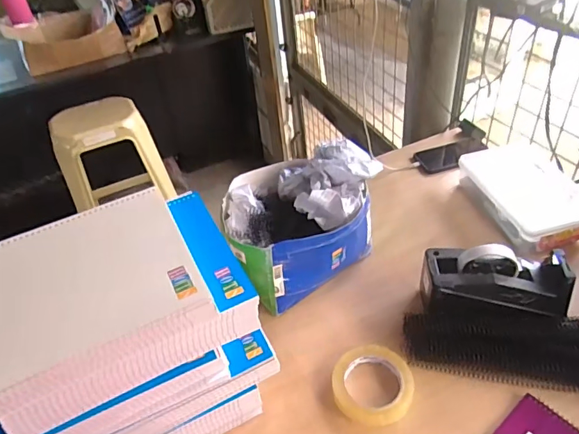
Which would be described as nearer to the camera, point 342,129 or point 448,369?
point 448,369

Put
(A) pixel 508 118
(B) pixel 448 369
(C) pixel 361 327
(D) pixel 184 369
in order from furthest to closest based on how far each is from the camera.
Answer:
(A) pixel 508 118 > (C) pixel 361 327 > (B) pixel 448 369 > (D) pixel 184 369

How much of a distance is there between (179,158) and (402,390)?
244.1 centimetres

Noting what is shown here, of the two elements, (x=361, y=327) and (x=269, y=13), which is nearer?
(x=361, y=327)

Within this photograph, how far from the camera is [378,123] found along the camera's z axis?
1.446 m

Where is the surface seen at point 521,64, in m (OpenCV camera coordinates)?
(0.476, -0.313, 0.929)

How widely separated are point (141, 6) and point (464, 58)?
176.6cm

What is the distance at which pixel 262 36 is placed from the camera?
2085mm

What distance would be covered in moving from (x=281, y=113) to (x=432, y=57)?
136.7cm

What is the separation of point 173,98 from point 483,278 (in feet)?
7.166

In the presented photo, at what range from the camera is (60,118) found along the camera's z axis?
203.8 centimetres

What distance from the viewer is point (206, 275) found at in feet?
1.628

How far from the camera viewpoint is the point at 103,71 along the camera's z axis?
2152mm

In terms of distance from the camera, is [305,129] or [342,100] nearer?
[342,100]

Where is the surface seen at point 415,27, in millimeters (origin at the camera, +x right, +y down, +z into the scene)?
(289, -437, 1050)

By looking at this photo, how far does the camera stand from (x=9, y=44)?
2.001m

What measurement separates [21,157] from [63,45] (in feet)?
2.072

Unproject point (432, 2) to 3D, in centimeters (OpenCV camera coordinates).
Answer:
(30.9, -46.2, 98.4)

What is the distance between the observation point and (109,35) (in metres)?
2.040

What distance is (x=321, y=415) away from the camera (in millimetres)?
603

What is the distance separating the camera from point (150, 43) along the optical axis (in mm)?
2167

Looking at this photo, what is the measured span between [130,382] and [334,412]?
0.276m

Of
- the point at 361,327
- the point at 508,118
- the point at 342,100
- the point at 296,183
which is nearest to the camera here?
the point at 361,327
